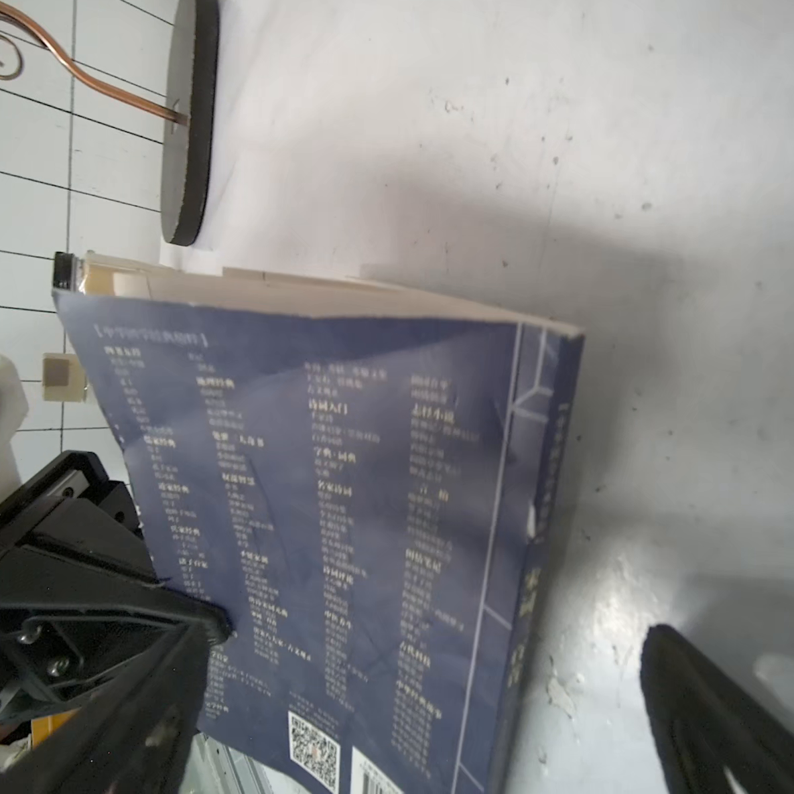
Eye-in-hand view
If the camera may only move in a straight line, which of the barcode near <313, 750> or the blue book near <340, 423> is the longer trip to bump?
the barcode
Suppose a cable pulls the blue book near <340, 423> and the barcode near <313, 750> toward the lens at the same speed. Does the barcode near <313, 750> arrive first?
no
